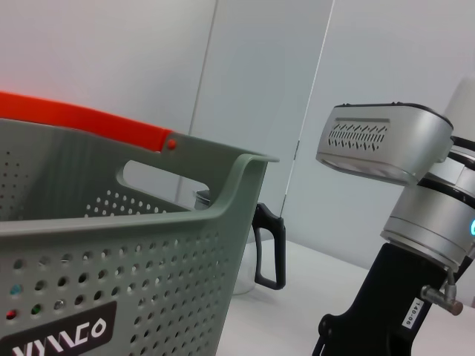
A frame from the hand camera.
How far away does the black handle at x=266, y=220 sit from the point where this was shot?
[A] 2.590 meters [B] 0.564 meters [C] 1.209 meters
B
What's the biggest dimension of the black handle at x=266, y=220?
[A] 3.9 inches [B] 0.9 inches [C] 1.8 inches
A
